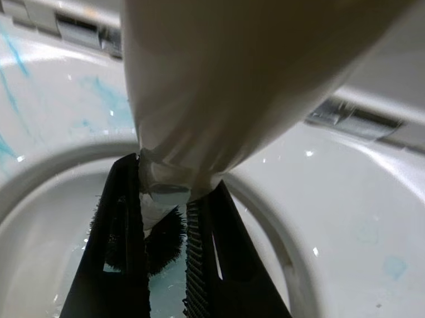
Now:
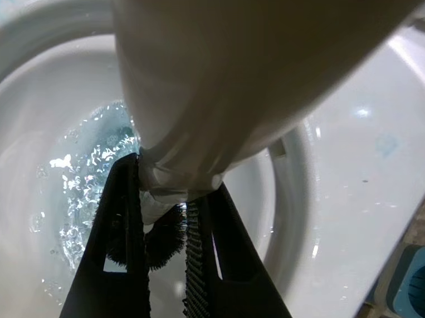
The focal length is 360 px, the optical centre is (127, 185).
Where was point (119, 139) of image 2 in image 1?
hidden
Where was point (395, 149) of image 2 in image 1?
[405, 271]
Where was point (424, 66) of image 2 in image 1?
[423, 186]
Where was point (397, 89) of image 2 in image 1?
[399, 211]
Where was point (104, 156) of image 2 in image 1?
hidden
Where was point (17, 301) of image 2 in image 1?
out of view
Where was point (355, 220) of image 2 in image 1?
out of view
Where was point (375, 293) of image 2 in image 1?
out of view
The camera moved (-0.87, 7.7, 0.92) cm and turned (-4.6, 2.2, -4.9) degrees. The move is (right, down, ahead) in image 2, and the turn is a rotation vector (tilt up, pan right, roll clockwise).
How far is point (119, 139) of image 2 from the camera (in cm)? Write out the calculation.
In image 1: hidden, so can't triangulate
Estimated depth ~ 41.8 cm
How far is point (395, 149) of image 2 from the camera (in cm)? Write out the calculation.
In image 1: (405, 271)
Lens distortion: too large to triangulate
Estimated depth ~ 23.8 cm
